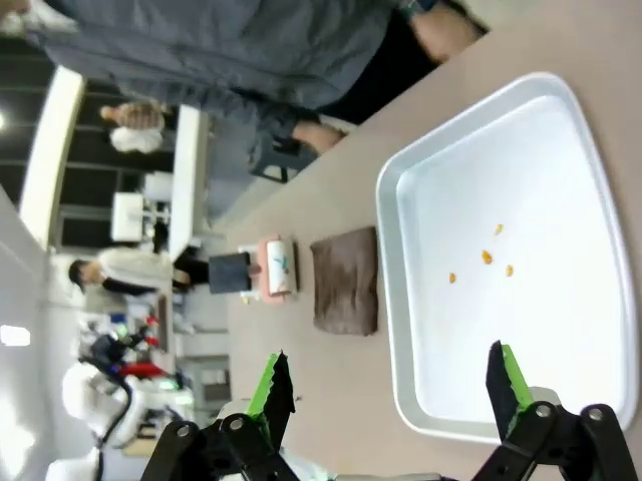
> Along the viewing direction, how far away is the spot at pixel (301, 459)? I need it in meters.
The distance from the camera to the spot at pixel (301, 459) is 0.679 meters.
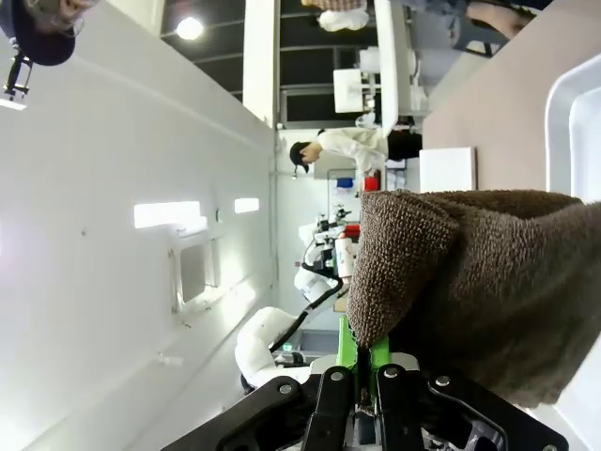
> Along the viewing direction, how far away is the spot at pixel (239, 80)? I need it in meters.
The distance from the camera to the spot at pixel (239, 80) is 5.295 meters.
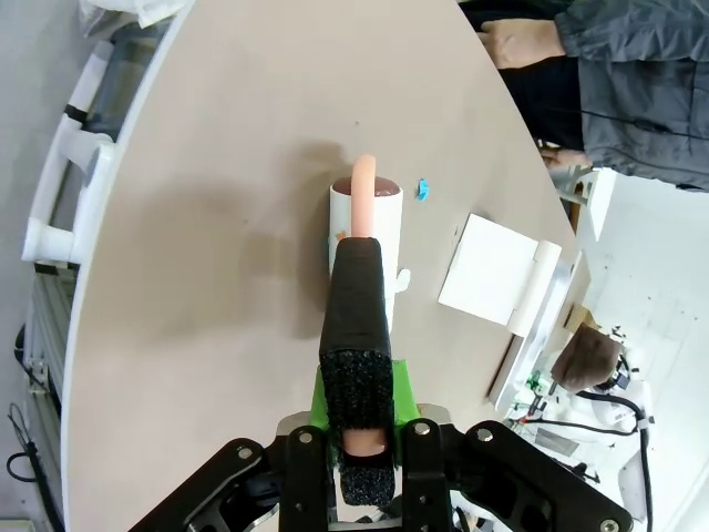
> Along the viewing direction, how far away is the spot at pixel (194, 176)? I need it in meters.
The distance from the camera to the spot at pixel (194, 176) is 0.173 meters.
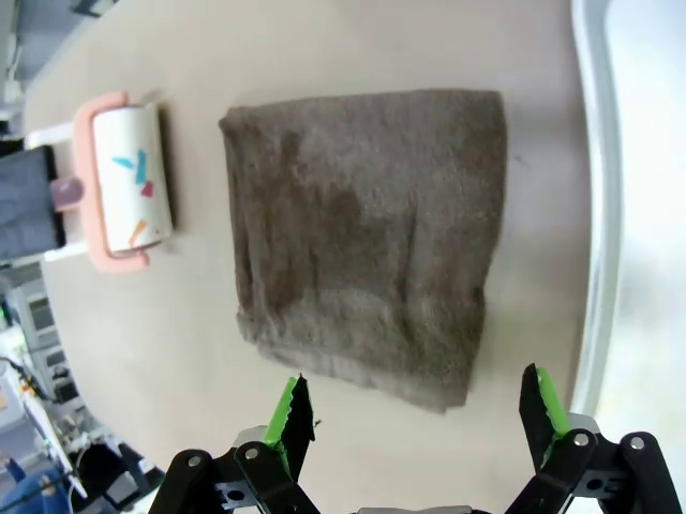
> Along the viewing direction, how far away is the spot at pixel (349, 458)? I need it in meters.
The distance from the camera to the spot at pixel (349, 458) is 0.260 meters.
